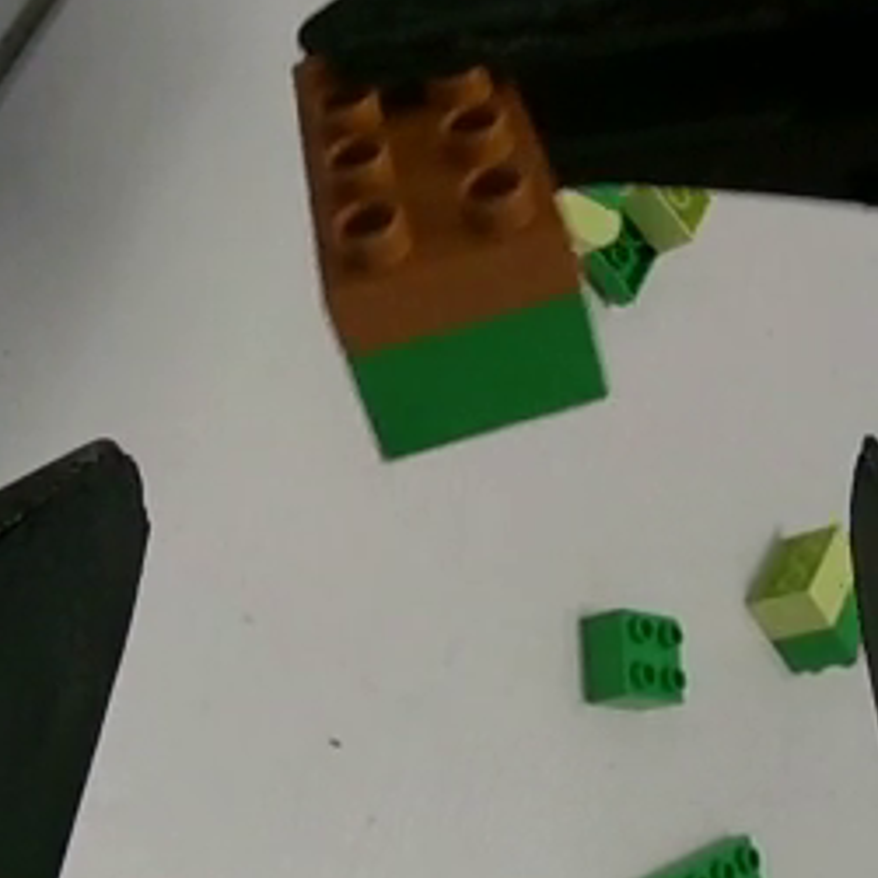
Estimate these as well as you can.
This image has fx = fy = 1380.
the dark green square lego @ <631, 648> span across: 3.7 centimetres
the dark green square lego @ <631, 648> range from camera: 48.7 centimetres
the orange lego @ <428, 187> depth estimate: 17.8 centimetres
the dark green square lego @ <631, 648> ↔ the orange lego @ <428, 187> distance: 33.9 centimetres
